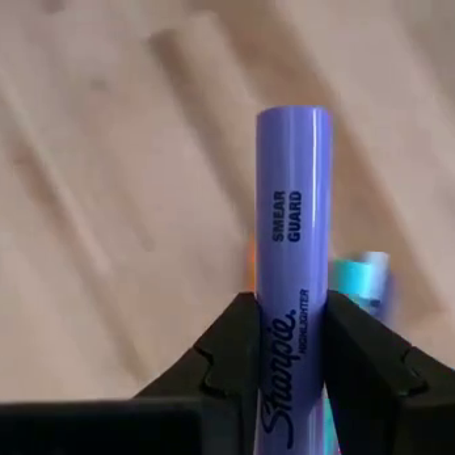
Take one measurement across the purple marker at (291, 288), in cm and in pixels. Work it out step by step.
Physical span ≈ 1.5 cm
Endpoints: (256, 288), (327, 288)
Span in the image = 327 - 256 = 71 px
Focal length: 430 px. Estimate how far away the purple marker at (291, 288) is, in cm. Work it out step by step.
Distance = focal length · physical span / span in the image = 430 · 1.5 / 71 = 9.1 cm
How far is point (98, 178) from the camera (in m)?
0.254
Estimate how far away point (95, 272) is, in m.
0.253
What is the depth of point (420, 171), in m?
0.260
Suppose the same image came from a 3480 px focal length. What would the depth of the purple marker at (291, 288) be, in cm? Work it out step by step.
Distance = focal length · physical span / span in the image = 3480 · 1.5 / 71 = 73.5 cm
